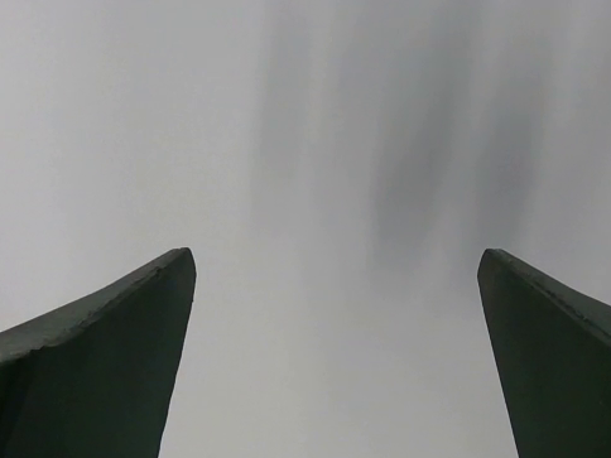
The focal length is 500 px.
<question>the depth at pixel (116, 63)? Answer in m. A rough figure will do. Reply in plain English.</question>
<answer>The camera is separated from pixel (116, 63) by 0.37 m.</answer>
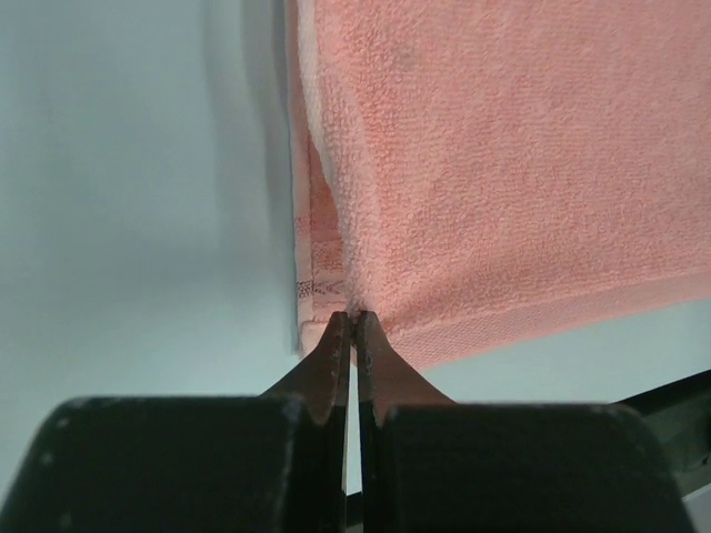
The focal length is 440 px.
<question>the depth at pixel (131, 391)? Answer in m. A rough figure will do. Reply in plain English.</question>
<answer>The camera is separated from pixel (131, 391) by 0.16 m.</answer>
